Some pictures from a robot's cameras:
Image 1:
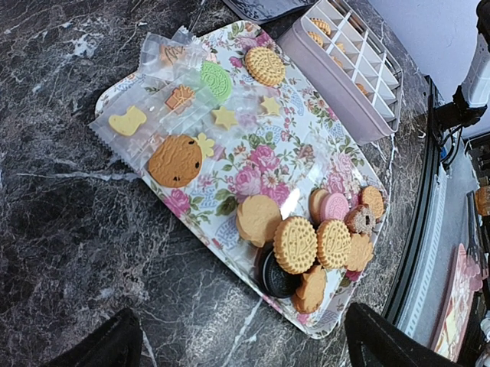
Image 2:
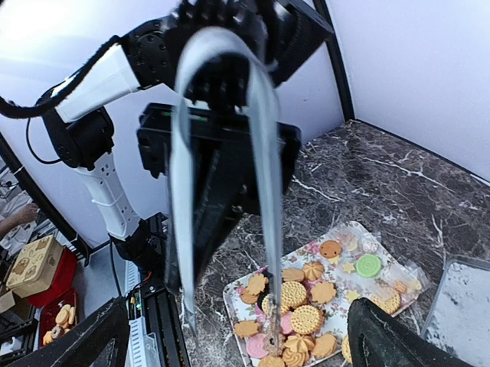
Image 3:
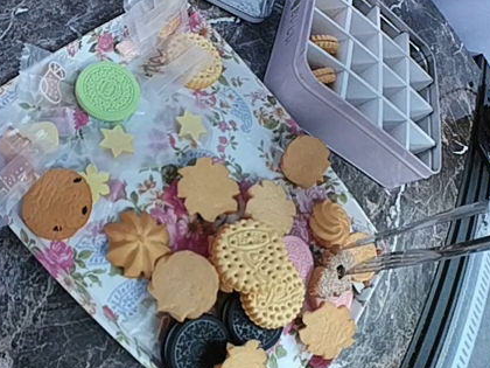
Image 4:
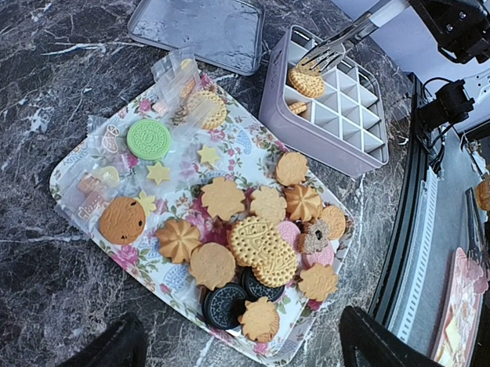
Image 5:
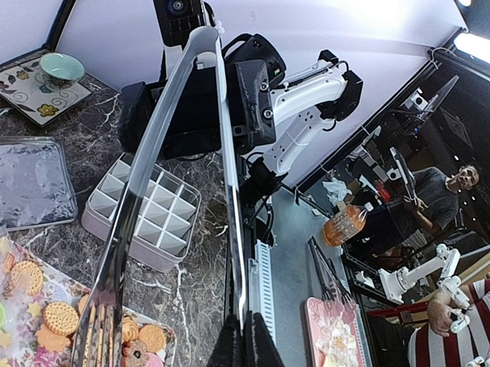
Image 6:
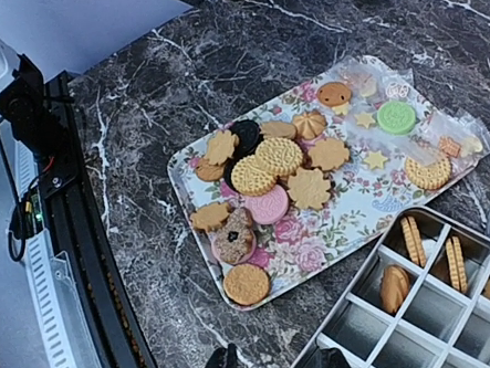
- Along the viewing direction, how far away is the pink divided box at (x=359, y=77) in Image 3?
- Approx. 333mm.
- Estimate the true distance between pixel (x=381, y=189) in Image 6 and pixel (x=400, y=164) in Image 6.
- Approx. 38mm.
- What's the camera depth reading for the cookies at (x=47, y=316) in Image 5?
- Approx. 233mm.
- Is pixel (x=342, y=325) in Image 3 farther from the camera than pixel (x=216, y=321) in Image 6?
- No.
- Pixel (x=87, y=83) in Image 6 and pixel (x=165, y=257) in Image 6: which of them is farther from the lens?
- Pixel (x=87, y=83) in Image 6.
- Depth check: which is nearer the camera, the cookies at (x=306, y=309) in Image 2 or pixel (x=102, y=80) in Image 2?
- Pixel (x=102, y=80) in Image 2.
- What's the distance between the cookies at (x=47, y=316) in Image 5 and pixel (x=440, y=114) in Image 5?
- Approx. 6621mm.
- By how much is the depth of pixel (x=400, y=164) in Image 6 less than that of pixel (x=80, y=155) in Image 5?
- 85mm.
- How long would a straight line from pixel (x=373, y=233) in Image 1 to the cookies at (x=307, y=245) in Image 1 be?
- Approx. 126mm.
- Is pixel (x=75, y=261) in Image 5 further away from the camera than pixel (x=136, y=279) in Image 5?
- No.
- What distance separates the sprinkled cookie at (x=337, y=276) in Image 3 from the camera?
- Approx. 301mm.
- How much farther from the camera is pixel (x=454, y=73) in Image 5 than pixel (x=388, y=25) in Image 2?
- 74mm.
